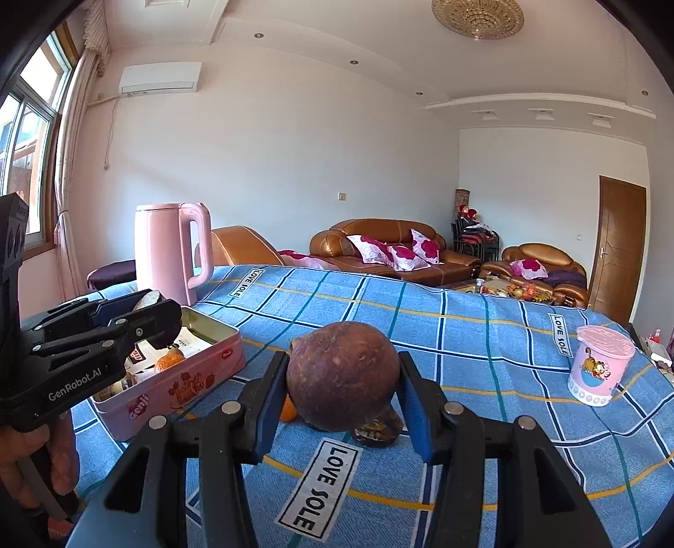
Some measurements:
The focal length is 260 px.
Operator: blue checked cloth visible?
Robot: Yes.
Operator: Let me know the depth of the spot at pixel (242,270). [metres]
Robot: 0.56 m.
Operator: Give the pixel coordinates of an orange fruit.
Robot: (169,363)
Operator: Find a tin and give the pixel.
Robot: (185,384)
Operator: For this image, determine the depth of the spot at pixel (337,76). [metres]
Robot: 2.31 m.
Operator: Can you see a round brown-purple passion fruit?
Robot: Yes.
